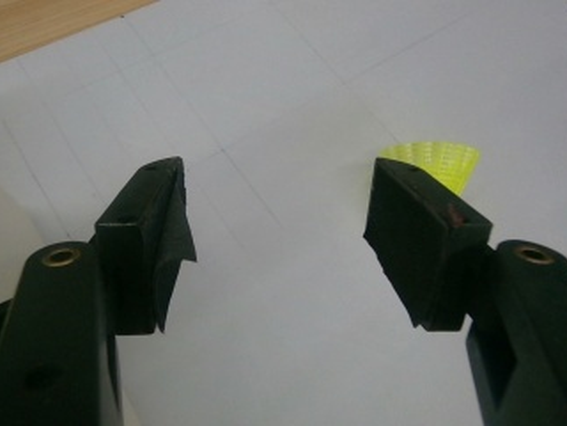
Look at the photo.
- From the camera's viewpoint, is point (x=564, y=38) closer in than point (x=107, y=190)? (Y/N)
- N.
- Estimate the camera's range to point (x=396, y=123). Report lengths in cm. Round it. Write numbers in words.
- Thirty-two centimetres.
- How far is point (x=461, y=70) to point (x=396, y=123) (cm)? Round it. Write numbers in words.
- Nine centimetres.
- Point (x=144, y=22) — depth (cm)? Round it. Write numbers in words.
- Thirty-two centimetres.
